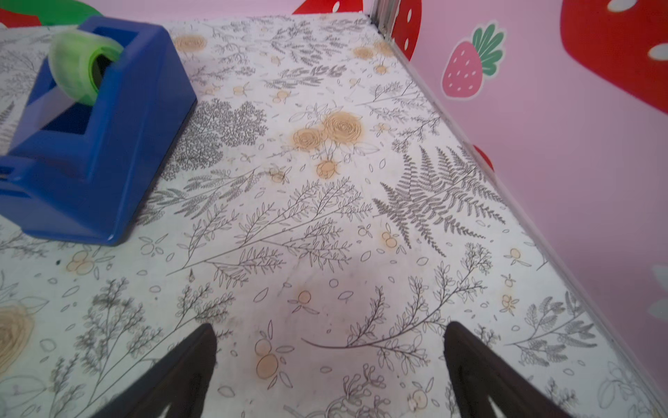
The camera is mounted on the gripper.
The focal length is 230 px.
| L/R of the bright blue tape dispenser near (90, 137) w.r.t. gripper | Left |
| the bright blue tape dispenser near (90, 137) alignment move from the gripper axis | 0.14 metres left, 0.06 metres up |
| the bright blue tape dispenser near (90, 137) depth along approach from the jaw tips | 0.08 metres |
